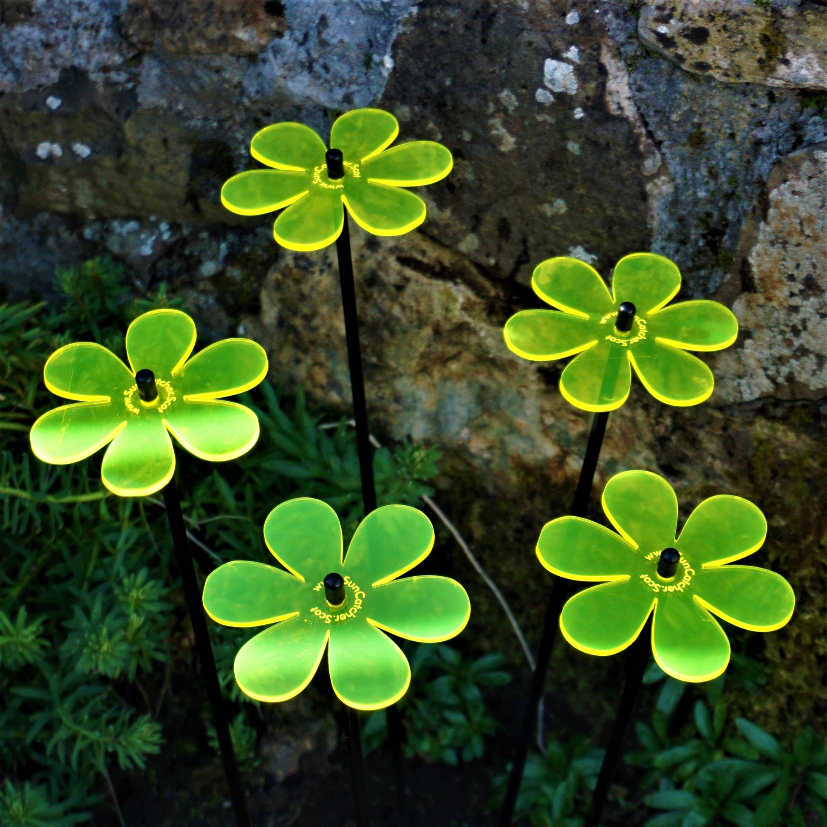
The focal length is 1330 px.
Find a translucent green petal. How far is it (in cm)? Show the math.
Location: (251, 594)
Endpoints: (203, 594), (303, 595)
Apparent span = √((303 - 203)² + (595 - 594)²) = 100 px
True span ≈ 3.8 cm
Depth = focal length · true span / apparent span = 1330 · 3.8 / 100 = 50.5 cm
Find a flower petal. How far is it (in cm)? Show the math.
Location: (420, 608)
Endpoints: (366, 605), (470, 610)
Apparent span = √((470 - 366)² + (610 - 605)²) = 104 px
True span ≈ 4.0 cm
Depth = focal length · true span / apparent span = 1330 · 4.0 / 104 = 51.2 cm
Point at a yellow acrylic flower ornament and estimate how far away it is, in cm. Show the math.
Location: (335, 604)
Endpoints: (218, 622), (459, 584)
Apparent span = √((459 - 218)² + (622 - 584)²) = 244 px
True span ≈ 9.3 cm
Depth = focal length · true span / apparent span = 1330 · 9.3 / 244 = 50.7 cm
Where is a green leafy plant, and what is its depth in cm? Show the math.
Location: (445, 704)
Endpoints: (370, 749), (496, 652)
Apparent span = √((496 - 370)² + (749 - 652)²) = 159 px
True span ≈ 8.8 cm
Depth = focal length · true span / apparent span = 1330 · 8.8 / 159 = 73.6 cm
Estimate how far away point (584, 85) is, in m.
0.597
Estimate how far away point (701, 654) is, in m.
0.482
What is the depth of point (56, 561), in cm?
68.6
